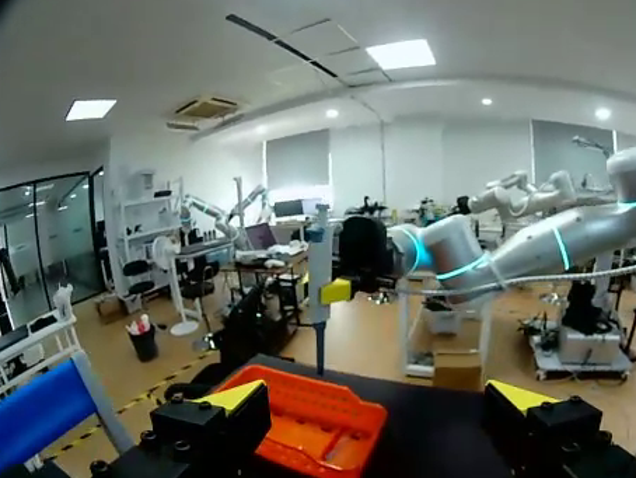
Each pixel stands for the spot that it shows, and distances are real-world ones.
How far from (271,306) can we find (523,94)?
154.75 inches

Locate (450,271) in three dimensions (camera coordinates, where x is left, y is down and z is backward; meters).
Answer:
(-0.231, 0.054, -0.484)

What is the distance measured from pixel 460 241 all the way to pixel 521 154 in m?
4.751

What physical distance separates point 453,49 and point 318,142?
3.645 meters

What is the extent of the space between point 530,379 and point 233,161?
20.068 ft

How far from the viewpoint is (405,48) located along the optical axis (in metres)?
2.317

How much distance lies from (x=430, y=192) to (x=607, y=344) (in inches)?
152.46

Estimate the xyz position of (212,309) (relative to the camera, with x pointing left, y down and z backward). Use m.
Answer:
(1.272, 0.780, -3.297)

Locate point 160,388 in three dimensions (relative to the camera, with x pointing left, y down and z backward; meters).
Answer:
(1.217, 1.023, -1.766)

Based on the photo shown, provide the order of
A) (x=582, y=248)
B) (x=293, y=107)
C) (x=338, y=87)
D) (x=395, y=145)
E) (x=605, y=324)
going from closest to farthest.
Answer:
(x=582, y=248)
(x=605, y=324)
(x=338, y=87)
(x=293, y=107)
(x=395, y=145)

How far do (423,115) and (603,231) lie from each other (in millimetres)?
4873

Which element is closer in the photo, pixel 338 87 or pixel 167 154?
pixel 338 87

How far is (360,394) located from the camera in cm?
55.2

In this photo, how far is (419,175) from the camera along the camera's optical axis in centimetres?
477.7

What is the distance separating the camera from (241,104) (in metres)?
3.928

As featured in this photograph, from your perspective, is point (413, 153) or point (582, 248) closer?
point (582, 248)

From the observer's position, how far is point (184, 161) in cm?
493.3

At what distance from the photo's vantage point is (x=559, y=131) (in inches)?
137.30

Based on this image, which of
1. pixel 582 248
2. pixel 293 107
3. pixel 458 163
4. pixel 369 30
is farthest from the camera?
pixel 458 163

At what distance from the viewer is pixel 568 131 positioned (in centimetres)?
340.2

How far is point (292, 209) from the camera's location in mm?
5989

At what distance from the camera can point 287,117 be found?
14.688 feet

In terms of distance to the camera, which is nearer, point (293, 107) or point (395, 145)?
point (293, 107)
